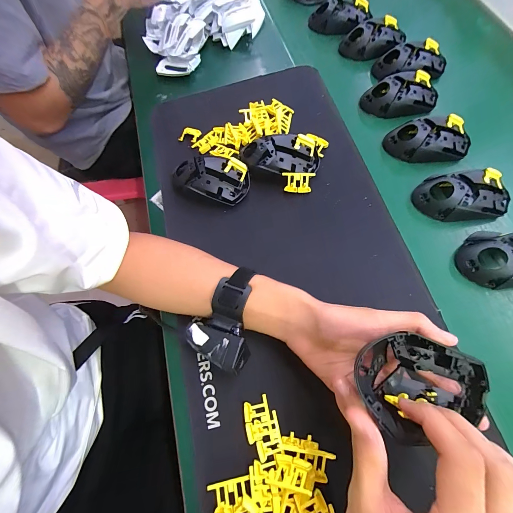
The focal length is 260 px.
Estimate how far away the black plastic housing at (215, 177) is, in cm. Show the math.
Opposite edges: (176, 168), (249, 189)
Actual size ≈ 10.9 cm
Size in pixels = sqrt((249 - 176)^2 + (189 - 168)^2) = 76 px
Depth = focal length * actual size / size in pixels = 260 * 10.9 / 76 = 37.3 cm
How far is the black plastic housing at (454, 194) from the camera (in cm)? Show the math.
Opposite edges: (411, 202), (507, 191)
Actual size ≈ 12.9 cm
Size in pixels = sqrt((507 - 411)^2 + (202 - 191)^2) = 97 px
Depth = focal length * actual size / size in pixels = 260 * 12.9 / 97 = 34.6 cm
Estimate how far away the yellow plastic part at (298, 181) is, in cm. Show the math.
Opposite edges: (282, 174), (315, 175)
Actual size ≈ 4.7 cm
Size in pixels = sqrt((315 - 282)^2 + (175 - 174)^2) = 33 px
Depth = focal length * actual size / size in pixels = 260 * 4.7 / 33 = 37.0 cm
